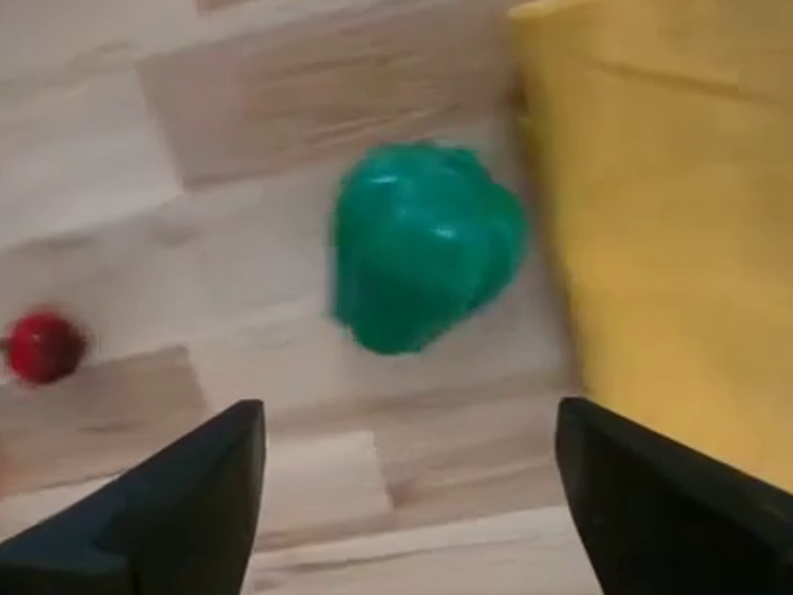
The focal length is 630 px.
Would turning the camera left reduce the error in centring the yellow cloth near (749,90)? no
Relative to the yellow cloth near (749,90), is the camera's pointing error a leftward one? yes
